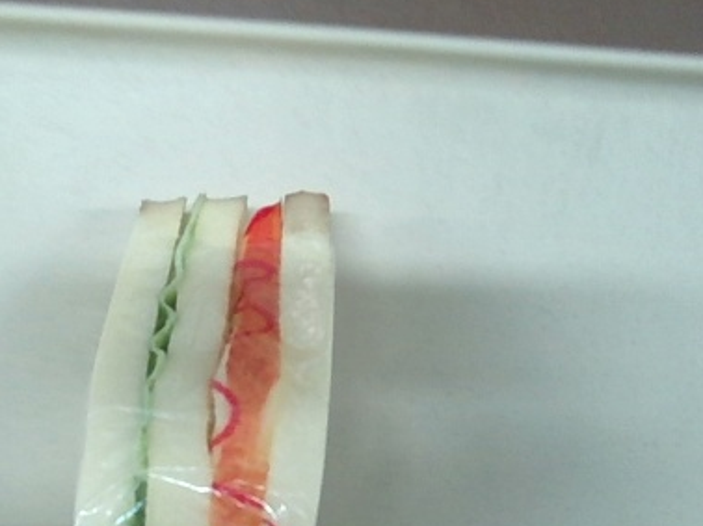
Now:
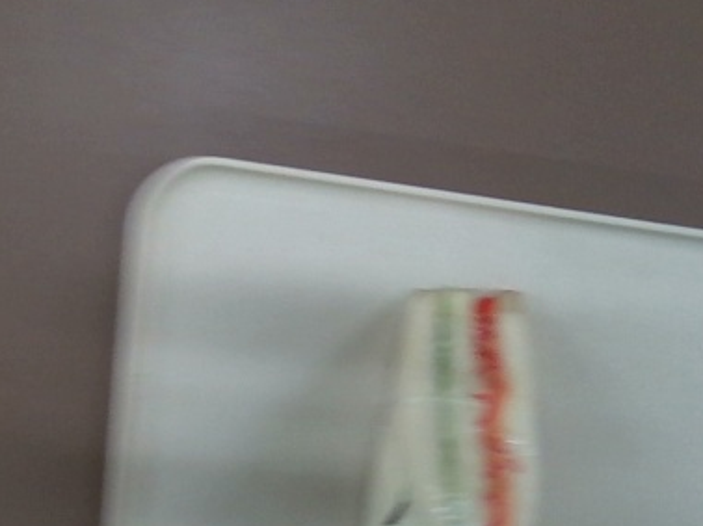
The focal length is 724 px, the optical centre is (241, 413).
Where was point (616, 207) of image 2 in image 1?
[525, 33]
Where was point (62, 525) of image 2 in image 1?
out of view
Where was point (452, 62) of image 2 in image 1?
out of view
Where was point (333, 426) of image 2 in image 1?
hidden
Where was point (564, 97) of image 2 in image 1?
out of view
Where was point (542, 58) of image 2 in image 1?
out of view
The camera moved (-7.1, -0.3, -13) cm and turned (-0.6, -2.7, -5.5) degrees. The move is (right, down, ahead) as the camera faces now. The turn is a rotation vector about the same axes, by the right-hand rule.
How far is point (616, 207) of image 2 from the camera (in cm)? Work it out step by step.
Same point in image 1: (525, 33)
Lens distortion: small
With the camera's turn undone = (525, 33) rotated by (0.6, 2.7, 5.5) degrees = (604, 47)
Parallax in y = 47 - 207 = -160 px
Pixels from centre = 47 - 413 = -366 px
Depth = (focal length * move down - pixels from centre * move ahead) / parallax = (724 * (-0.3) - (-366) * (-13)) / (-160) = (-217.2 - 4758) / (-160) = -4975.2 / (-160) = 31.1 cm
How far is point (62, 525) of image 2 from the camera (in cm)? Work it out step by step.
Same point in image 1: out of view, so can't triangulate
Depth by eye: about 37.7 cm
